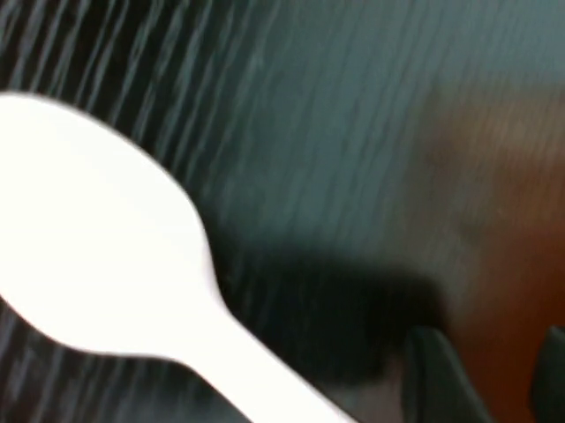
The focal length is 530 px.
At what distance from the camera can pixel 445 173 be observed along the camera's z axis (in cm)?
13.6

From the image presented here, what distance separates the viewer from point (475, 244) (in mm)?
143

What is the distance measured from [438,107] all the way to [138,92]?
0.07 m

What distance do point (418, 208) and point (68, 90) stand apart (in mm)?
84

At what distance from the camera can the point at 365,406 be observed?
0.14 metres

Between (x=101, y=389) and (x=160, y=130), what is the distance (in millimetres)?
55

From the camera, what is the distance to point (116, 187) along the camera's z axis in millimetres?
107

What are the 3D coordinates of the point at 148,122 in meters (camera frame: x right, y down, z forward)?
(-0.026, -0.020, 0.107)

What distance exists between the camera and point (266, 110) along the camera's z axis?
116mm

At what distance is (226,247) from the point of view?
0.12 meters

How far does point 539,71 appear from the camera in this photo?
0.14 meters

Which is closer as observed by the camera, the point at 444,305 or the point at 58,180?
the point at 58,180

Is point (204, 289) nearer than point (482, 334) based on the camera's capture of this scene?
Yes

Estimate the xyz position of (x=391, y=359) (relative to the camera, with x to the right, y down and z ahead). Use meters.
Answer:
(0.028, 0.035, 0.138)

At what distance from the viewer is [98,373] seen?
11.2 centimetres

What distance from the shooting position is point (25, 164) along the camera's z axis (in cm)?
10.0

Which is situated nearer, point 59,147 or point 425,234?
point 59,147

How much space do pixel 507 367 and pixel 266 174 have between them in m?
0.09

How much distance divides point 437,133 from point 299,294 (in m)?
0.05

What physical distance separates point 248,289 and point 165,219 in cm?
2.5

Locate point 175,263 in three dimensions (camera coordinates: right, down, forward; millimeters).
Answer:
(-22, 9, 113)
